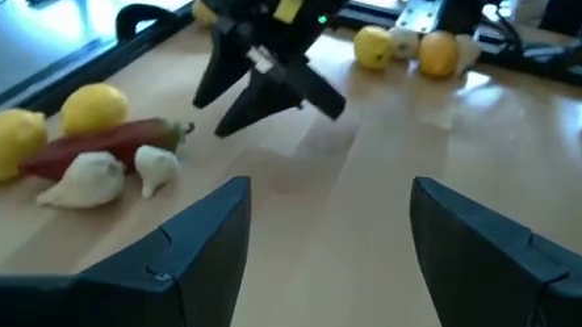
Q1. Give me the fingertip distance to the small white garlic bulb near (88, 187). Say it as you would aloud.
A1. Twenty-seven centimetres

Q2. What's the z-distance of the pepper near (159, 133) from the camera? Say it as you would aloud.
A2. Thirty-eight centimetres

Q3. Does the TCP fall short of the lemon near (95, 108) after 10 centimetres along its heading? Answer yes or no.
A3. Yes

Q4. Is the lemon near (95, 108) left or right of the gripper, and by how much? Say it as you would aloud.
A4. Nineteen centimetres to the left

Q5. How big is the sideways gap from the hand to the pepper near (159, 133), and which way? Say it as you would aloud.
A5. Thirteen centimetres to the left

